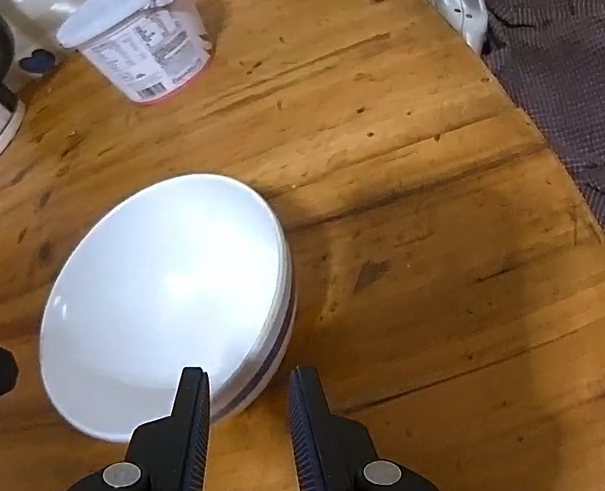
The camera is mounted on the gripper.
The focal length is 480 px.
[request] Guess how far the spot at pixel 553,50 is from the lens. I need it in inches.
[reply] 19.5
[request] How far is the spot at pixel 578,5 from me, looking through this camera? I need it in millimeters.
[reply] 462
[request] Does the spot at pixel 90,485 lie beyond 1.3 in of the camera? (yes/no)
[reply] yes
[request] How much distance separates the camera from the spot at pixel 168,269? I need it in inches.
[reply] 7.9
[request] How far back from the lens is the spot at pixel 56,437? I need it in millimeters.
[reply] 223
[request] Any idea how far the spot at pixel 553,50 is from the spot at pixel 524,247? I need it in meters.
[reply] 0.441
